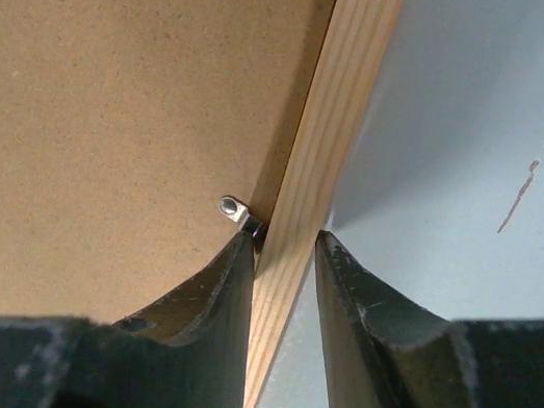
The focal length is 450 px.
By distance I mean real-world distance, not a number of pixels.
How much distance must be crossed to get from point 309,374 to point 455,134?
117mm

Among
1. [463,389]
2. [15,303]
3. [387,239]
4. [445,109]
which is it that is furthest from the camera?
[15,303]

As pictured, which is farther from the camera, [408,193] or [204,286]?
[408,193]

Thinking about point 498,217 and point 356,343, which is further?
point 498,217

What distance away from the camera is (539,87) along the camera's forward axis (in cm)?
11.6

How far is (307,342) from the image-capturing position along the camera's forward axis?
182 mm

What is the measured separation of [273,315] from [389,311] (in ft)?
0.312

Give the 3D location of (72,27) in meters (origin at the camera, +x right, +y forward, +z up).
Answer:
(-0.061, 0.136, 0.054)

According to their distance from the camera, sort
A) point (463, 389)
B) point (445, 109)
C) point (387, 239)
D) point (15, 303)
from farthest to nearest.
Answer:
point (15, 303), point (387, 239), point (445, 109), point (463, 389)

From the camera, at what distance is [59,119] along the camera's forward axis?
0.152 meters

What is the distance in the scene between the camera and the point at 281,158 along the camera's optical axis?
142 mm

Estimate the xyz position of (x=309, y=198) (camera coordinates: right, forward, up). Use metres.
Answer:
(0.012, 0.145, 0.002)

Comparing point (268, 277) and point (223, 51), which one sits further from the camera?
point (268, 277)

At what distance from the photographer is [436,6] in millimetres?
112

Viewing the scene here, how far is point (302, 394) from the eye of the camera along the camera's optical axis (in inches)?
7.74

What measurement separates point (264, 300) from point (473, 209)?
8.0 centimetres

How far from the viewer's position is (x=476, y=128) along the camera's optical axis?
0.411ft

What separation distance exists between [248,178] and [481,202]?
7.4cm

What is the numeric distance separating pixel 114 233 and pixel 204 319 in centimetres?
10.3

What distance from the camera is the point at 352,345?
71 mm

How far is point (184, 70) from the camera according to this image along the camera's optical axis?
0.442ft

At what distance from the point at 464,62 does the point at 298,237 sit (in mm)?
74

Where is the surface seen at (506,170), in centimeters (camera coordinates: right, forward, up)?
(6.9, 12.9, 1.0)
